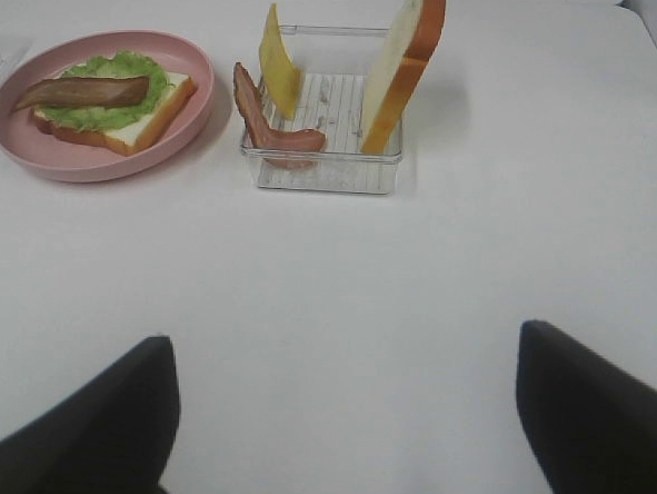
Prompt: How far into the scene is pixel (503, 334), counting from the camera, in inches? Just the number.
Response: 15.4

Prompt: How far into the scene is pixel (364, 171), counting from the camera, in inches? Just the number.
Response: 18.0

Prompt: How far into the scene is pixel (153, 461), counting from the camera, in inches? Just the number.
Response: 4.2

Prompt: How far into the scene is pixel (249, 287), counting from the camera, in inches? Just the number.
Response: 16.6

